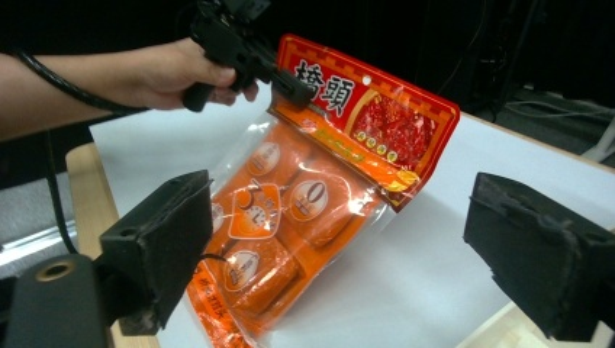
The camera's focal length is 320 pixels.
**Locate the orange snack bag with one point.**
(319, 189)

